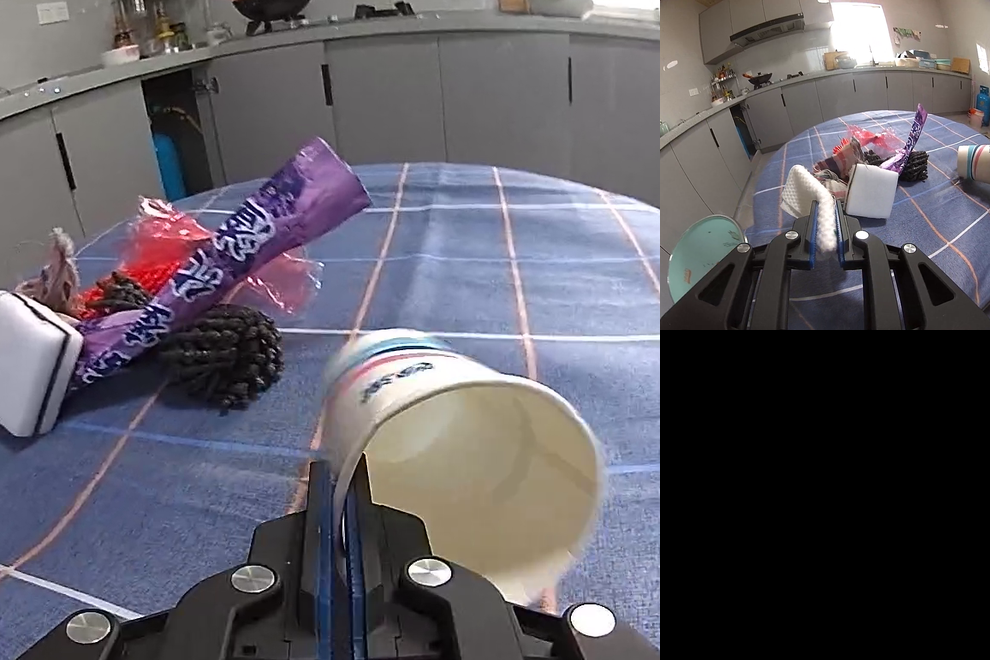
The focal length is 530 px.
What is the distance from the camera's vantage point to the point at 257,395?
244mm

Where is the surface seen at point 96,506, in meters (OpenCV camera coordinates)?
(-0.094, 0.071, 0.189)

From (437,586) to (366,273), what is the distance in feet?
0.910

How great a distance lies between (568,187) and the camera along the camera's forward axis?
42.5 centimetres

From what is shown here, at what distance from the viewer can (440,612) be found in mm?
71

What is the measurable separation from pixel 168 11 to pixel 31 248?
168.2 centimetres

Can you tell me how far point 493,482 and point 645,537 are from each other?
0.058m

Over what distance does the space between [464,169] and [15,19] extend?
1.837 meters

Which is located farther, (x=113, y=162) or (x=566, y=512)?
(x=113, y=162)

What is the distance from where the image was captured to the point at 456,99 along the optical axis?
5.264 ft

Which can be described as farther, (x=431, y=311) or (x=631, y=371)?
(x=431, y=311)

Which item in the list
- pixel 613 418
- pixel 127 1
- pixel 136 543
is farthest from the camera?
pixel 127 1

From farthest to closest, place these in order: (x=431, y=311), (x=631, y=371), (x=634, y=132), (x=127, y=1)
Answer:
(x=127, y=1), (x=634, y=132), (x=431, y=311), (x=631, y=371)

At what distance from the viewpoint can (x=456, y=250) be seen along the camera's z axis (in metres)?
0.351

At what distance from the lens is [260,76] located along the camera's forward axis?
5.637 ft

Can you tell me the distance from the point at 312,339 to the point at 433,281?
89mm

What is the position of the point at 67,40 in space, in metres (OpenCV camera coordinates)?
(-1.040, -1.161, 1.691)

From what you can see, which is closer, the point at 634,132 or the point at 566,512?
the point at 566,512

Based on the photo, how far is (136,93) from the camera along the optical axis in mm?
1371

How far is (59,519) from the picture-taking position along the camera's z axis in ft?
0.597

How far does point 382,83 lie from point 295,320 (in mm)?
1582

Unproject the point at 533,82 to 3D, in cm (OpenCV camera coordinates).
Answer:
(66.2, -80.8, 149.7)

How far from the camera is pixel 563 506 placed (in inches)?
4.98
